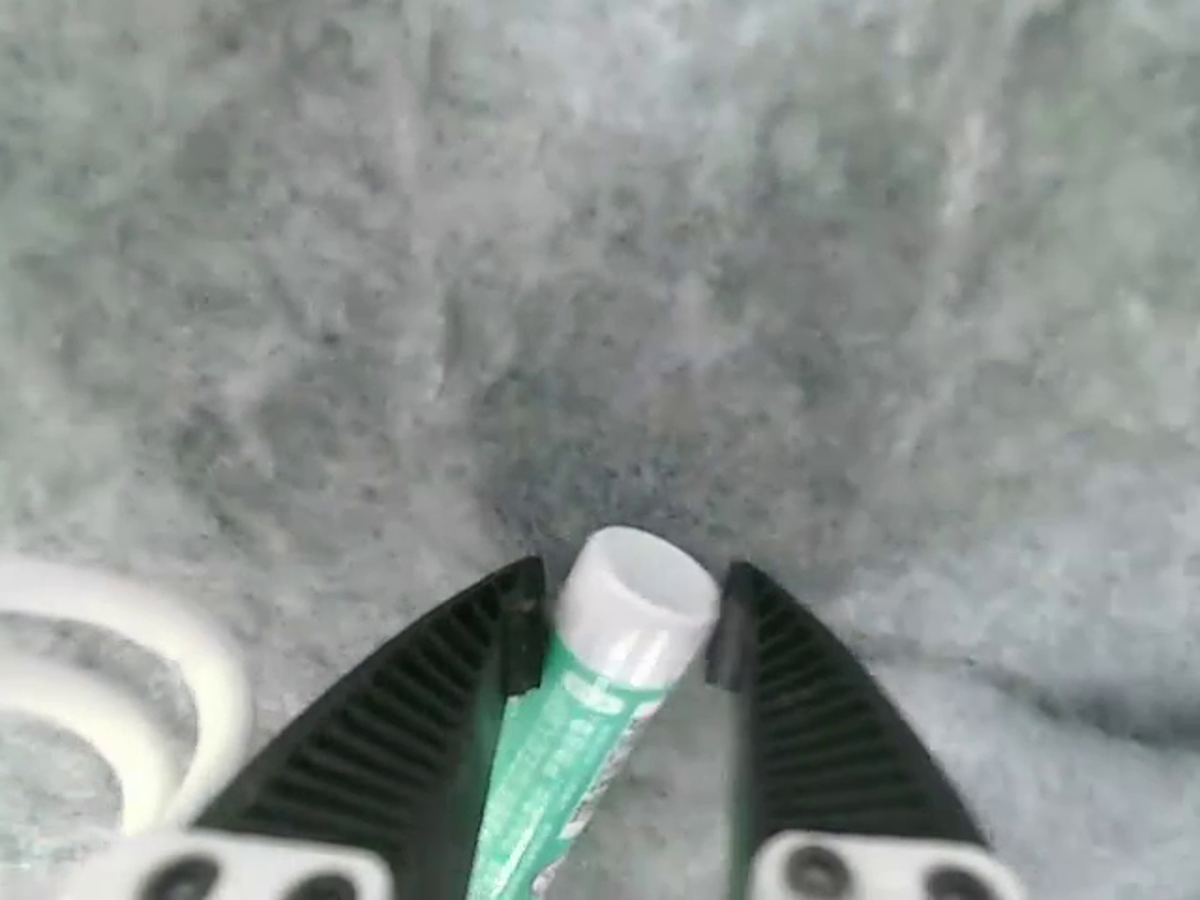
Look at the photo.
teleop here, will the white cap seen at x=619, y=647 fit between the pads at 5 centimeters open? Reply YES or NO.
YES

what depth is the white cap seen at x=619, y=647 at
about 119 millimeters

